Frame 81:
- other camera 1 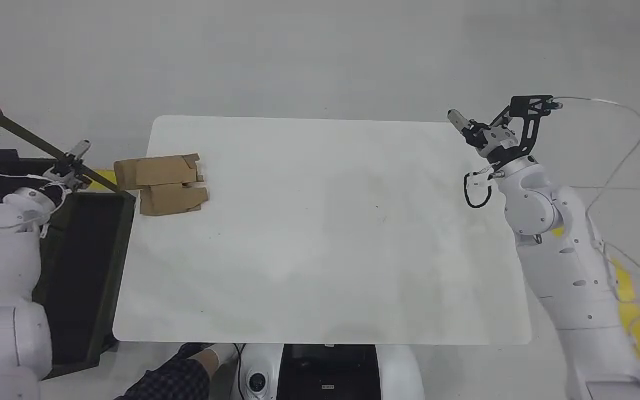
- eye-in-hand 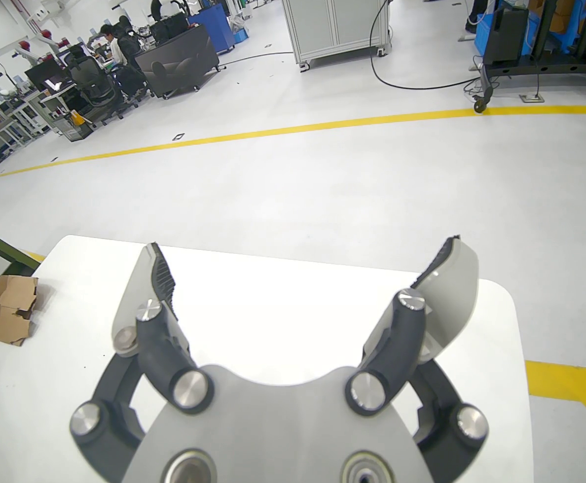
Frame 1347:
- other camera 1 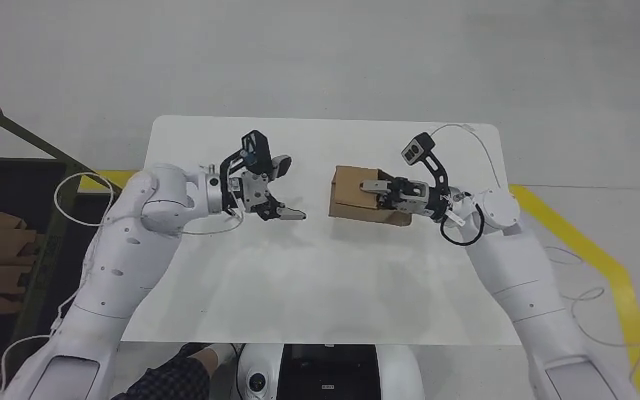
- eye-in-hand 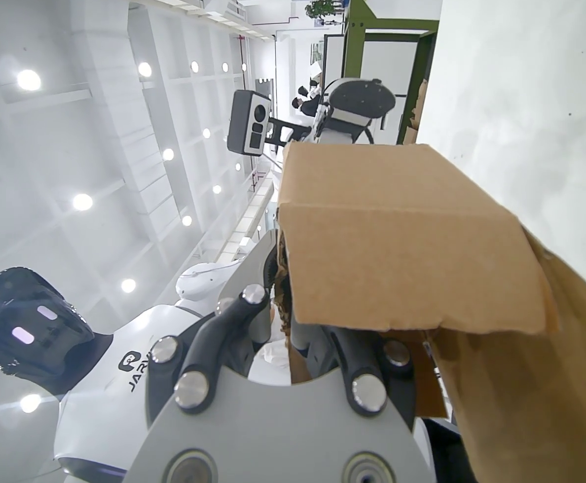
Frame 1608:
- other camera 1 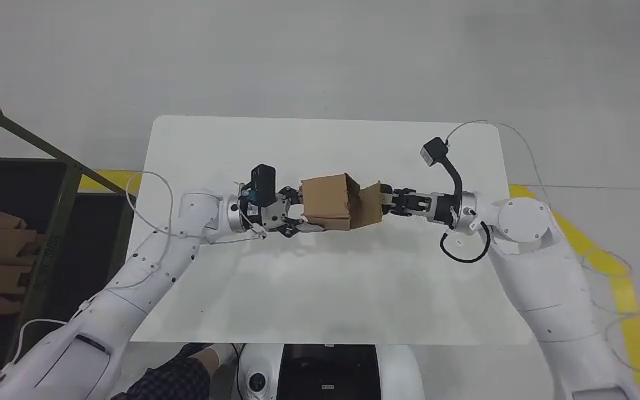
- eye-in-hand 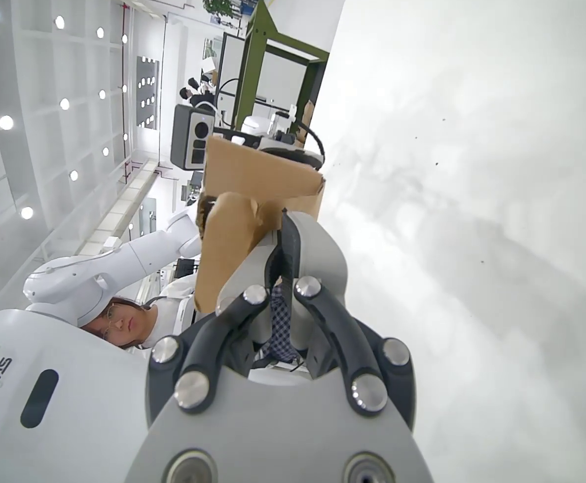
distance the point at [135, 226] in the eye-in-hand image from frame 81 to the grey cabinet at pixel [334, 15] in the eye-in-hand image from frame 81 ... 251 cm.
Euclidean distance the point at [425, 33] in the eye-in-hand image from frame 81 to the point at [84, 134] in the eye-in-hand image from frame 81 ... 468 cm.
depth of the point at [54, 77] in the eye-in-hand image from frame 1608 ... 328 cm.
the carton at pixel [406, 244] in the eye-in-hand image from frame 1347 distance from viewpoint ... 7 cm.
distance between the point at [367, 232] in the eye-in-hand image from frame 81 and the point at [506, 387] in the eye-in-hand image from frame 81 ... 89 cm.
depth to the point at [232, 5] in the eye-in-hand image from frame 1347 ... 415 cm.
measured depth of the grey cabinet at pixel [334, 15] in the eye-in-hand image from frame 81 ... 194 cm.
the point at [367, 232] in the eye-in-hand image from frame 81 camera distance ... 110 cm.
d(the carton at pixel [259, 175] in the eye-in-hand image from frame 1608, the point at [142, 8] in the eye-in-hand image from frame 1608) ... 717 cm.
